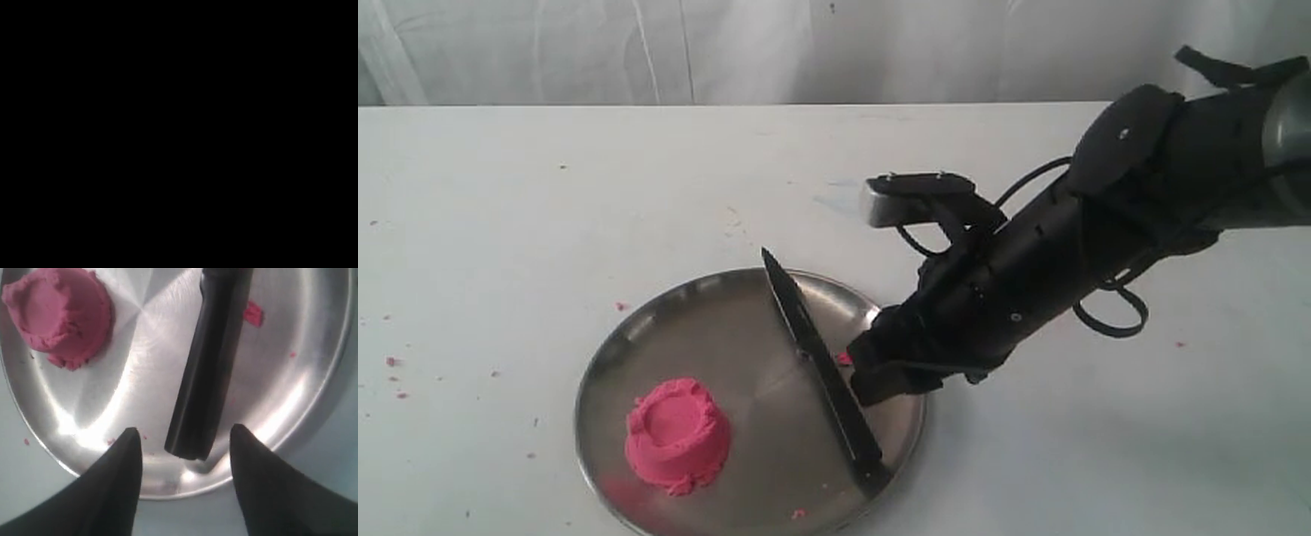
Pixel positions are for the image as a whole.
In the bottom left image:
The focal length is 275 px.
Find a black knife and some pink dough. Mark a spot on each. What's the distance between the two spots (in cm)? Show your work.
Black knife: pixel (209, 368), depth ≈ 16.9 cm
Pink dough: pixel (59, 316), depth ≈ 18.9 cm
Difference across the image ≈ 10.7 cm
Depth difference = 18.9 − 16.9 = 2.0 cm
Straight-line distance = √(difference across the image² + depth difference²) = √(10.7² + 2.0²) = 10.9 cm
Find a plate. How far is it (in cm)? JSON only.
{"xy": [280, 407], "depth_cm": 16.1}
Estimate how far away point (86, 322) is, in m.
0.198
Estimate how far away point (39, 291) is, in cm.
19.5
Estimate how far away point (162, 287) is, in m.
0.193
